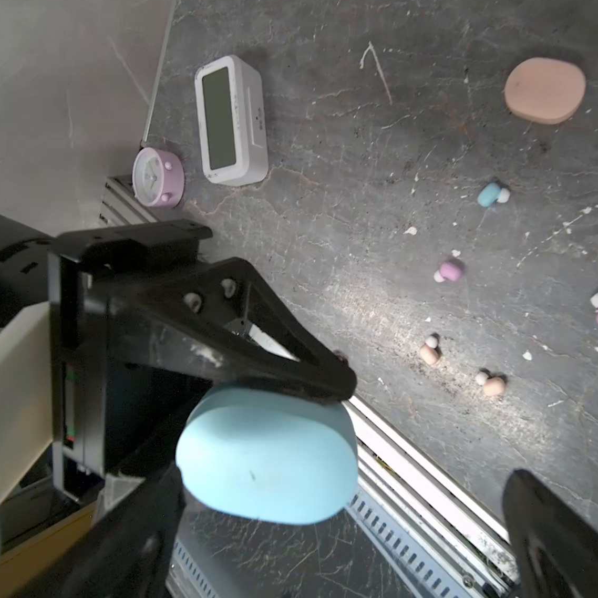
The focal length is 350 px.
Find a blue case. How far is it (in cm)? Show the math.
Location: (268, 456)
Opposite edges: (178, 440), (358, 472)
Apparent size = √((358 − 178)² + (472 − 440)²) = 183 px
Actual size ≈ 5.8 cm
Distance = focal length × actual size / apparent size = 350 × 5.8 / 183 = 11.1 cm
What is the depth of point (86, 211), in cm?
66.8
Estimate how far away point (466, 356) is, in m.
0.361
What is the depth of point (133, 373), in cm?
12.8
